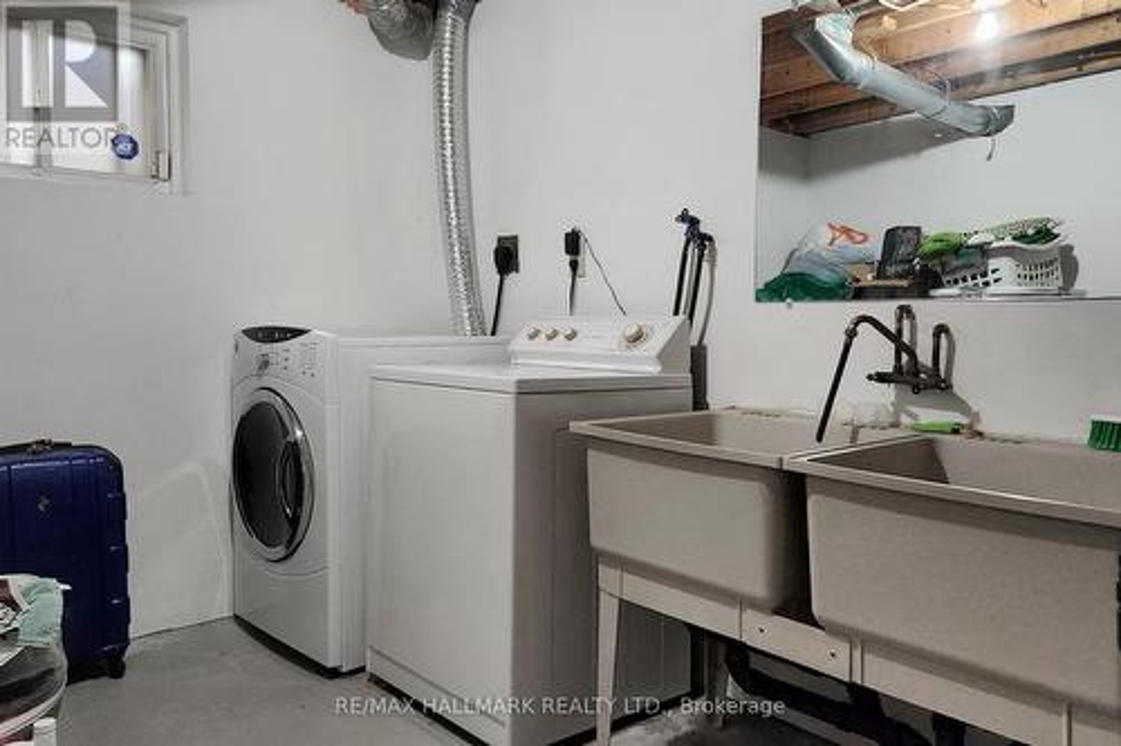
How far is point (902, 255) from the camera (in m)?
1.828
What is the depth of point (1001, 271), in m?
1.636
